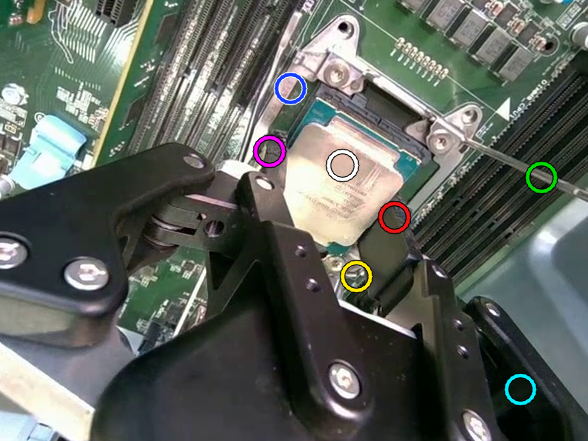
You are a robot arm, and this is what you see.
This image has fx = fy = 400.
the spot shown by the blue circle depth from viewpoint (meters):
0.141
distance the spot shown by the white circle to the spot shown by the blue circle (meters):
0.033
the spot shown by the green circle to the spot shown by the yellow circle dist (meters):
0.097
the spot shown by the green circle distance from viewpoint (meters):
0.111
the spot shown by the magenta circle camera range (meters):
0.133
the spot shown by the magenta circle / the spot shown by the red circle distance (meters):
0.051
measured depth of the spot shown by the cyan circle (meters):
0.093
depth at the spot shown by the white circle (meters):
0.140
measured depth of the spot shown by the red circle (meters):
0.143
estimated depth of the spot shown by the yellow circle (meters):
0.189
